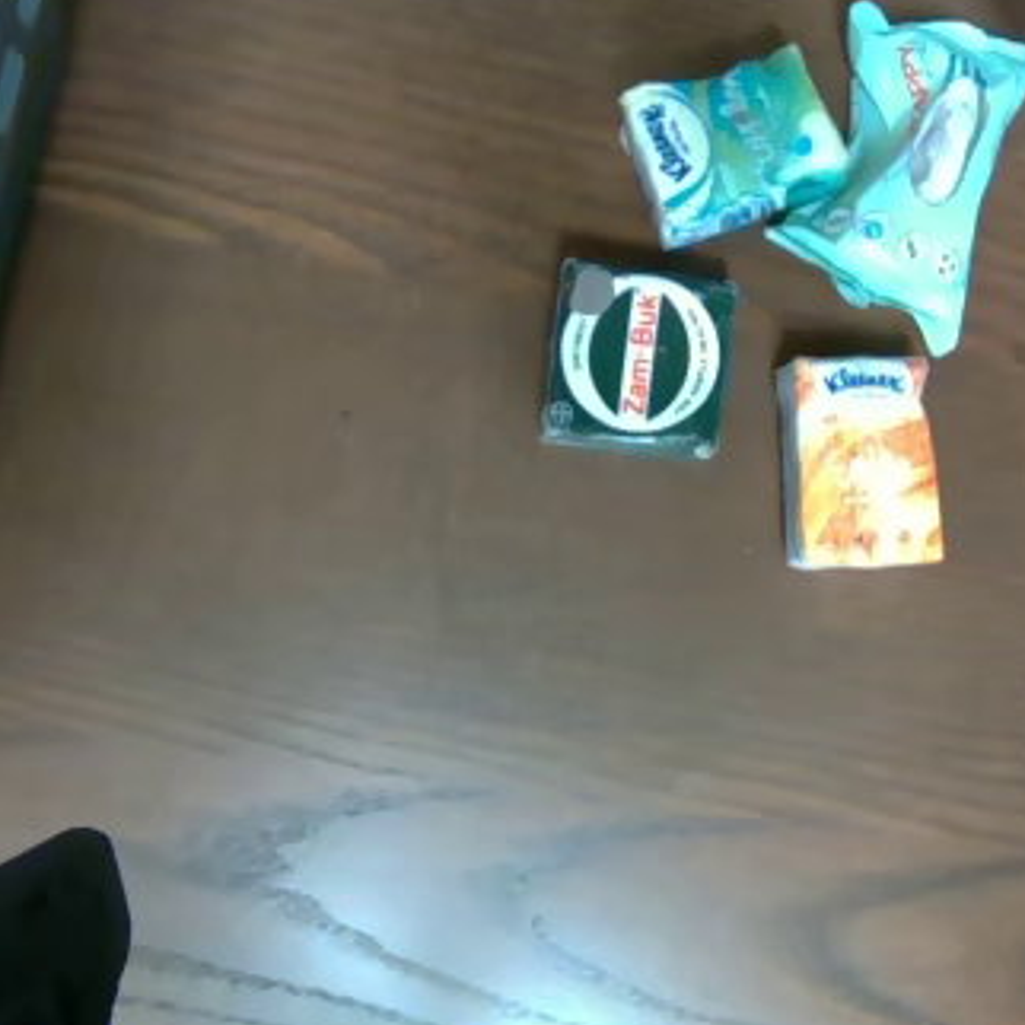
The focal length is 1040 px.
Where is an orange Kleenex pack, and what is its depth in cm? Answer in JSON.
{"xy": [861, 463], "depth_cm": 35.6}
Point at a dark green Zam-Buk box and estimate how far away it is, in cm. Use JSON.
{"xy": [644, 358], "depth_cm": 36.2}
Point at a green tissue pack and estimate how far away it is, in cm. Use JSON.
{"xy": [727, 138], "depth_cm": 35.7}
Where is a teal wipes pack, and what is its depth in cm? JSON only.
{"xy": [927, 160], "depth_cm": 36.5}
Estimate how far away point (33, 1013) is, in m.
0.08
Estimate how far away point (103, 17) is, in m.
0.38
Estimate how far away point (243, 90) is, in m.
0.38
